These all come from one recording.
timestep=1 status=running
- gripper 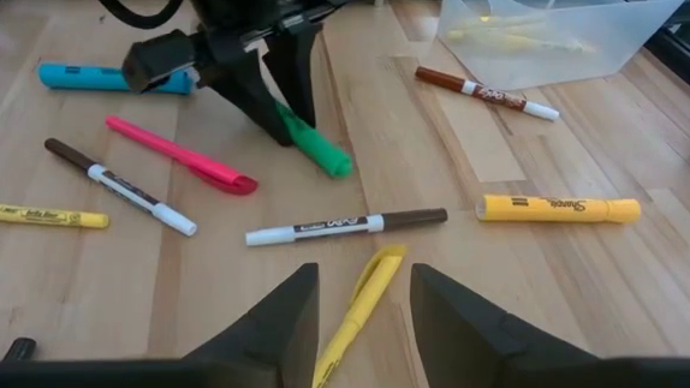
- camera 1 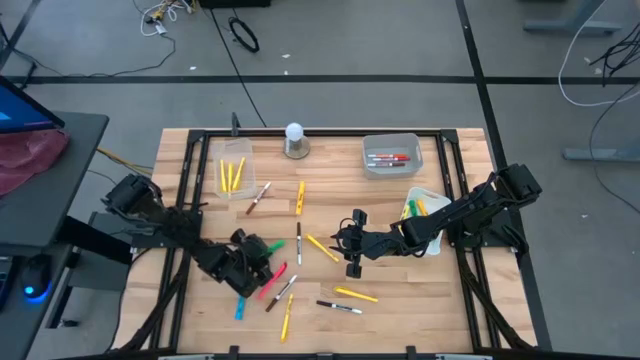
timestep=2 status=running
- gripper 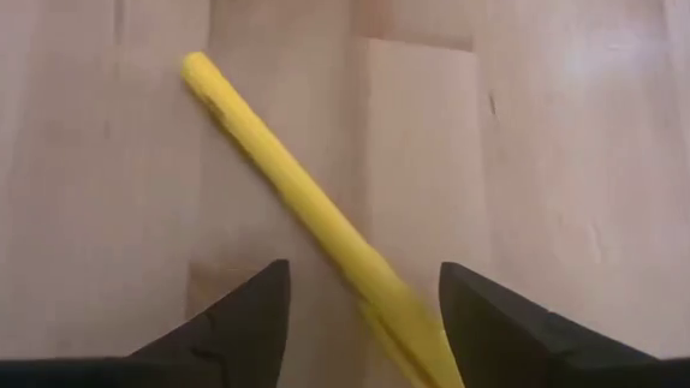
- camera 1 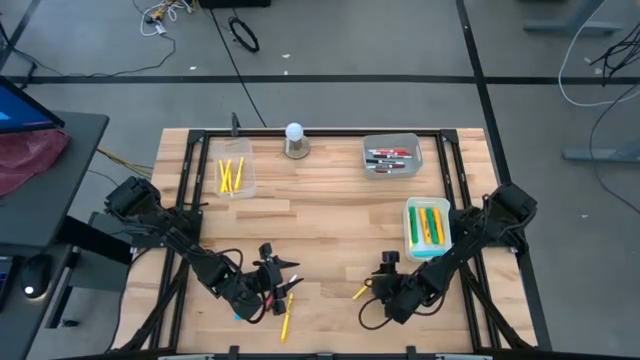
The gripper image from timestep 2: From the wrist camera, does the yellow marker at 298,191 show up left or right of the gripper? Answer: Left for the yellow marker at 298,191.
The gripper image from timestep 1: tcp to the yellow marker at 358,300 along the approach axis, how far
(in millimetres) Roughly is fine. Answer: Estimated 96 millimeters.
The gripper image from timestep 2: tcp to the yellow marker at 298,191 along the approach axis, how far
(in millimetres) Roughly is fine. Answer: 10 millimeters ahead.
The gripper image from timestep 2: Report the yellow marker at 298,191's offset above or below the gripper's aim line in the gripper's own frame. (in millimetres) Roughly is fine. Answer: You need 22 millimeters up.
